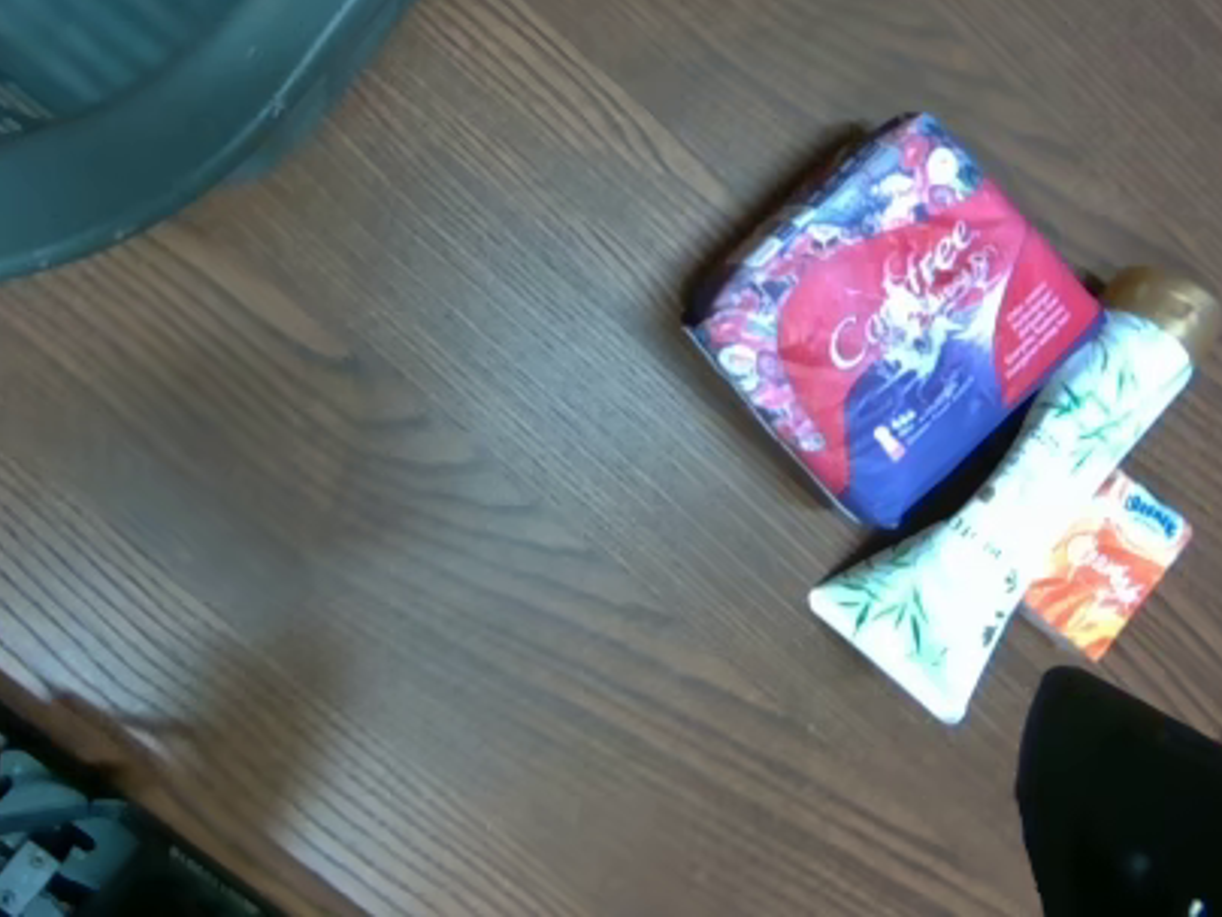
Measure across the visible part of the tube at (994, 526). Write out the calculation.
Real size ≈ 21.6 cm
Edge pixels: (878, 663), (1198, 287)
Size in pixels = √((1198 - 878)² + (663 - 287)²) = 494 px
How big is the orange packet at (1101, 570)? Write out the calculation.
Real size ≈ 7.4 cm
Edge pixels: (1053, 634), (1155, 499)
Size in pixels = √((1155 - 1053)² + (634 - 499)²) = 169 px
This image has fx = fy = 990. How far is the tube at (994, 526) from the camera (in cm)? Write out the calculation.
Distance = focal length · real size / size in pixels = 990 · 21.6 / 494 = 43.3 cm
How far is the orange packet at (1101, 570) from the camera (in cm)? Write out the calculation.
Distance = focal length · real size / size in pixels = 990 · 7.4 / 169 = 43.3 cm
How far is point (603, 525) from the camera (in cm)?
43.0
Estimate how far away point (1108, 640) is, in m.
0.428
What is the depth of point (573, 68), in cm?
42.1
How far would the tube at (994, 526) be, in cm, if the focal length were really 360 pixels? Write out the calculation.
Distance = focal length · real size / size in pixels = 360 · 21.6 / 494 = 15.7 cm
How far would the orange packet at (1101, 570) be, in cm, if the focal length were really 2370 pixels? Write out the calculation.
Distance = focal length · real size / size in pixels = 2370 · 7.4 / 169 = 103.8 cm
